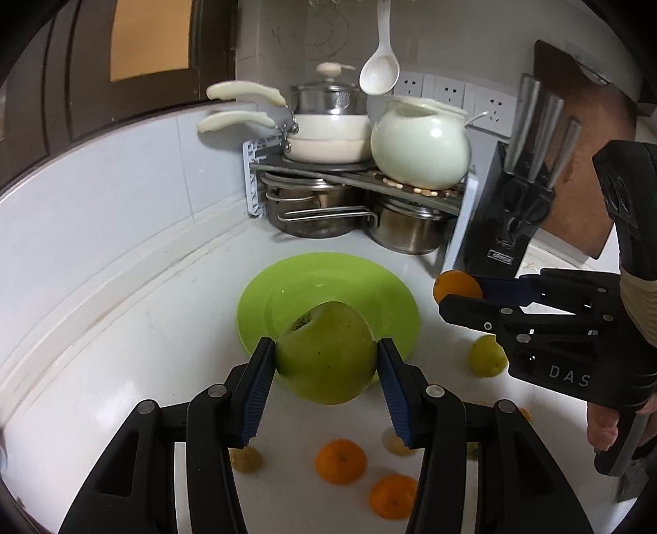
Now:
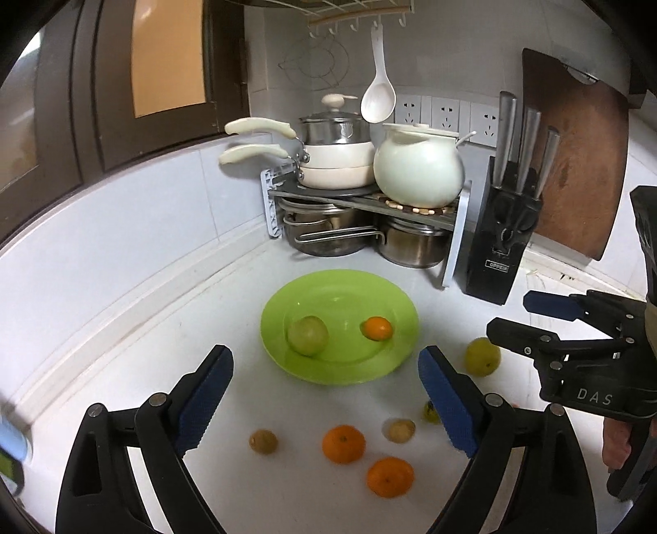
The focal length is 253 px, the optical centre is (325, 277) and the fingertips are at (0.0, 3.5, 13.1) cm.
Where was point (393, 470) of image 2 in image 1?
[401, 491]
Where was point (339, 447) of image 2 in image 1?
[338, 466]
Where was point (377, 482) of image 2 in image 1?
[384, 505]
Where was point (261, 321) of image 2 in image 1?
[238, 310]
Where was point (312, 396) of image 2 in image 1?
[299, 402]
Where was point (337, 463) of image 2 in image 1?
[335, 484]
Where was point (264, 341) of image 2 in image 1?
[242, 335]
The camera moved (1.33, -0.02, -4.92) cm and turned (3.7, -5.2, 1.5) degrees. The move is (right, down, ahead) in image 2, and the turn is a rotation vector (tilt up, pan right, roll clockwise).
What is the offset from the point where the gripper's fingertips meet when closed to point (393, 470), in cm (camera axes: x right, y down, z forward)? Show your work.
Match in image 1: (401, 491)
Lens distortion: too large to triangulate
Depth by eye ≈ 16.3 cm
Right of the camera ≈ 5.8 cm
Down from the camera ≈ 16.5 cm
Offset = (right, down, depth) - fingertips = (5.8, 16.5, 16.3) - (0.0, 3.5, 13.1) = (5.8, 13.0, 3.2) cm
If I closed now, would that point be between the fingertips? no
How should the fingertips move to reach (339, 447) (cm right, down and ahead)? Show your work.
Match in image 1: (338, 466)
Lens distortion: too large to triangulate
Depth by eye ≈ 18.9 cm
Right of the camera ≈ 1.3 cm
Down from the camera ≈ 15.2 cm
Offset = (right, down, depth) - fingertips = (1.3, 15.2, 18.9) - (0.0, 3.5, 13.1) = (1.3, 11.7, 5.8) cm
If I closed now, would that point be between the fingertips? no
